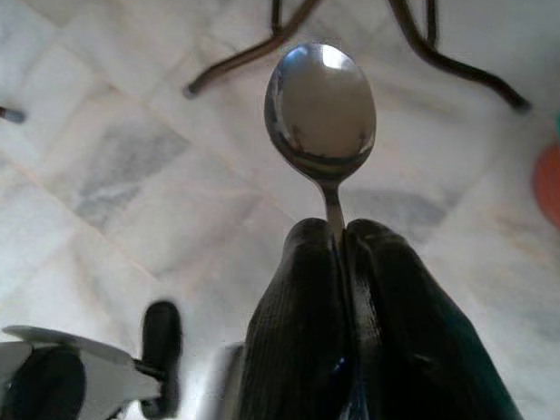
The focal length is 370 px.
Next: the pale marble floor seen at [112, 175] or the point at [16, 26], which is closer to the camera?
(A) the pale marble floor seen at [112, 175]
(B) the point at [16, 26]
A
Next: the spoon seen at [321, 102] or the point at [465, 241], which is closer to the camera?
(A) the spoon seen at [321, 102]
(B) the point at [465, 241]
A
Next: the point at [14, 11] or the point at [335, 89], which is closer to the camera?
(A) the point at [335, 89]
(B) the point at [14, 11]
A
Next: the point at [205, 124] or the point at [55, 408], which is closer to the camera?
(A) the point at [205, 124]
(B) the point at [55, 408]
B
